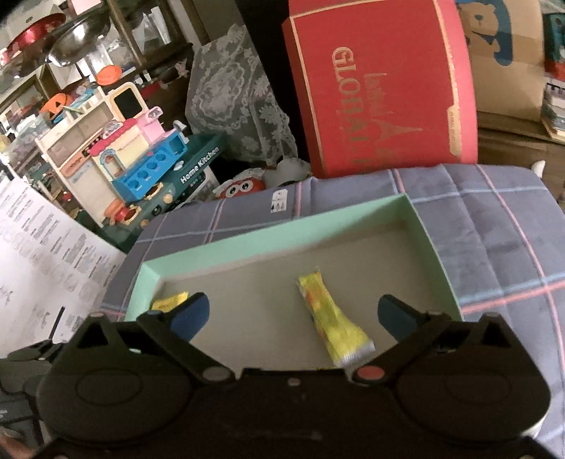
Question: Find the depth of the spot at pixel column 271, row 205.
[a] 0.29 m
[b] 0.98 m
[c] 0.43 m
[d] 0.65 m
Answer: [c] 0.43 m

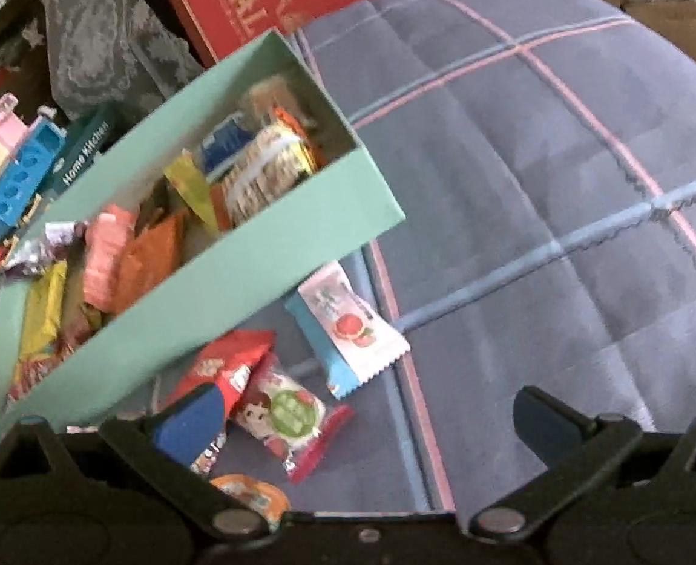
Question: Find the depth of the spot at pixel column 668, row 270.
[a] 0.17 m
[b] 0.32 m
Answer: [a] 0.17 m

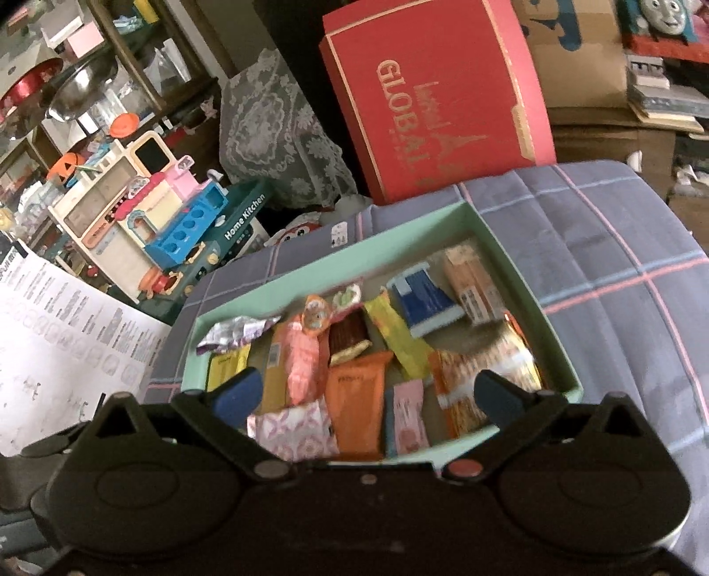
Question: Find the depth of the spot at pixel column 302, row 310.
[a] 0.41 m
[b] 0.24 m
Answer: [a] 0.41 m

